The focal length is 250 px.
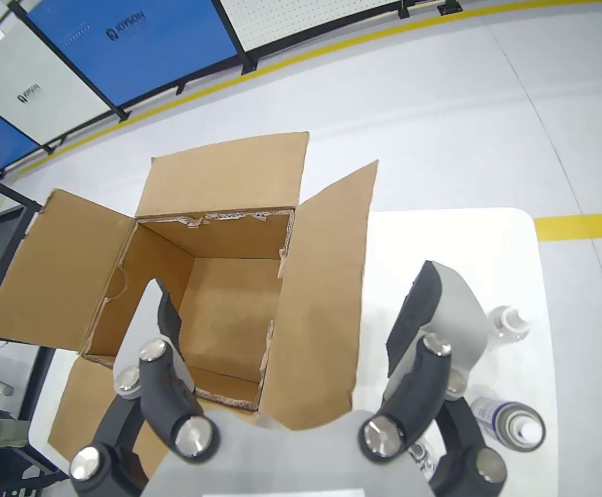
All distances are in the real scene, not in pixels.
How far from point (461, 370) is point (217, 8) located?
95.58 inches

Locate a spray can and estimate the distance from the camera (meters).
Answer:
(511,422), 0.214 meters

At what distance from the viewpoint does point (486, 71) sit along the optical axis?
4.160 ft

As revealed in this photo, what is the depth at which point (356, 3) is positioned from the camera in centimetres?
164.2

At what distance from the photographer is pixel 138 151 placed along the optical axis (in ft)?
6.741

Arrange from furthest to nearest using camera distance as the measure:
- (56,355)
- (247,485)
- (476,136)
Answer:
(476,136), (56,355), (247,485)

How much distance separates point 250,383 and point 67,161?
329.7cm

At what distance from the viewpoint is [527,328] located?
9.09 inches

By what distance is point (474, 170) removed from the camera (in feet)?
3.462

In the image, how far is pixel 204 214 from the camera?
368 millimetres

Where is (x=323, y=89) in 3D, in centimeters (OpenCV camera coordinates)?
(13.5, -100.4, 162.5)

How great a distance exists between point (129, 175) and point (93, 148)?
2.982 ft

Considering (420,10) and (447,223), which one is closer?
(447,223)

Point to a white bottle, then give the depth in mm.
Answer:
(506, 323), 239 mm

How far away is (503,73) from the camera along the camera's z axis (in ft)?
4.032

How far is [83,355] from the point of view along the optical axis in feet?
1.123

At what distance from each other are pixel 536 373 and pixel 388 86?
159.4 centimetres

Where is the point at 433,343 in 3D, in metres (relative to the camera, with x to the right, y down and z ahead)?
(0.039, 0.029, 0.073)

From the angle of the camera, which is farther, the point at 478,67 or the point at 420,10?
the point at 420,10
